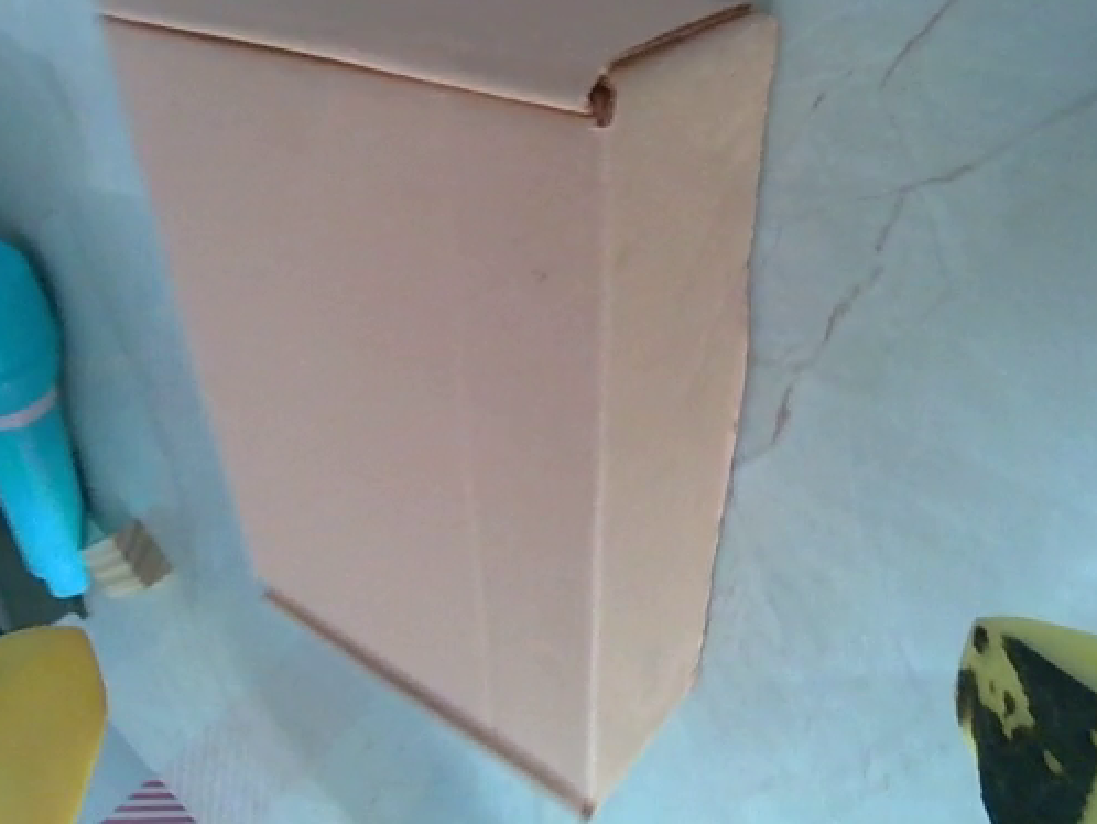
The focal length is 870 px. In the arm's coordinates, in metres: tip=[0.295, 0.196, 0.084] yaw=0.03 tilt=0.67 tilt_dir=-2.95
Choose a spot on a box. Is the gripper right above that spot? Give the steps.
Box: pixel (457, 201)
Where the gripper would land: (801, 359)
Gap right in the image ≈ -0.035 m
Gap up in the image ≈ 0.034 m
Image right, in the arm's axes = (cos(yaw), sin(yaw)) = (cos(0.03), sin(0.03)) = (1.000, 0.030)
Image up, in the arm's axes = (-sin(yaw), cos(yaw)) = (-0.030, 1.000)
Move = gap right * image right + gap up * image up = -0.035 * (1.000, 0.030) + 0.034 * (-0.030, 1.000) = (-0.036, 0.033) m
Goal = tip + move = (0.295, 0.196) + (-0.036, 0.033) = (0.259, 0.229) m
Distance to move = sqrt((-0.036)^2 + 0.033^2) = 0.049 m
Lined up (within 0.02 m)? 0.049 >= 0.02, so no
